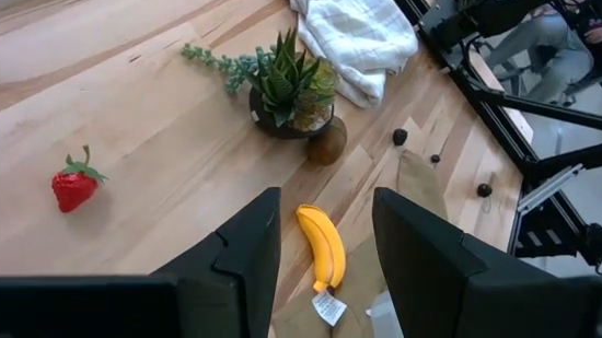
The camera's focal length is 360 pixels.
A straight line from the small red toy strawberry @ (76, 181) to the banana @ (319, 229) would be 9.6 inches long.
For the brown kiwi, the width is 1.4 inches.
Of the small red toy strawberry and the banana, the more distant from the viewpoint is the banana.
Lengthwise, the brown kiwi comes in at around 2.4 inches.
